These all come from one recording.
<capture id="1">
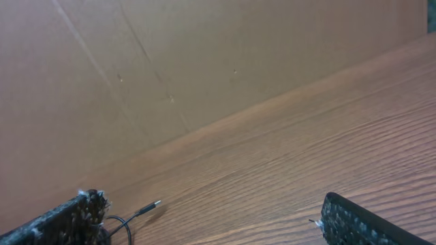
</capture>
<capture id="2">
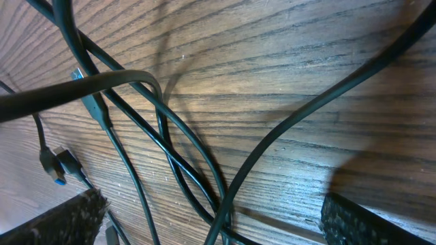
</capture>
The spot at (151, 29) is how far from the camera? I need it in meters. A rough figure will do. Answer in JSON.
{"value_m": 0.12}

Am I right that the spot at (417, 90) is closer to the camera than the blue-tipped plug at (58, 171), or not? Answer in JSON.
{"value": true}

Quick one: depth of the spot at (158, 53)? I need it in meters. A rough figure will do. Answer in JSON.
{"value_m": 0.13}

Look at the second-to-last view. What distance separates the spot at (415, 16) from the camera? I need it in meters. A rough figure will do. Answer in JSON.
{"value_m": 0.53}

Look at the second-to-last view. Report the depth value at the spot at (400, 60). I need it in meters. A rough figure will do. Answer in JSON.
{"value_m": 0.50}

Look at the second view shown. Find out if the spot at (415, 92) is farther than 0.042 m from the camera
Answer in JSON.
{"value": true}

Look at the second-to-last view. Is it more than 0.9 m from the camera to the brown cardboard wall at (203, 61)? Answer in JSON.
{"value": false}

